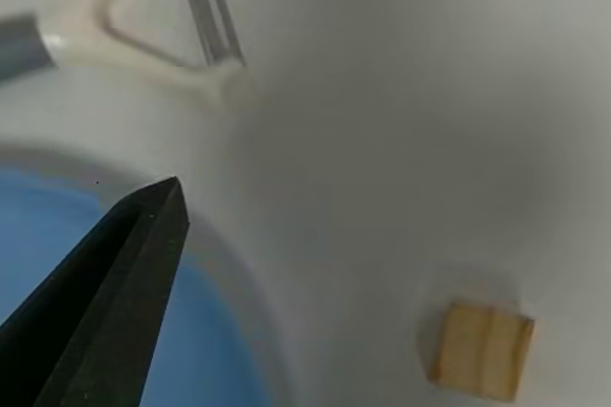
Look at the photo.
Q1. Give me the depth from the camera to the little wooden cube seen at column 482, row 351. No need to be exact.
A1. The depth is 23 cm.

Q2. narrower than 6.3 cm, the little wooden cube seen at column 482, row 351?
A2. Yep

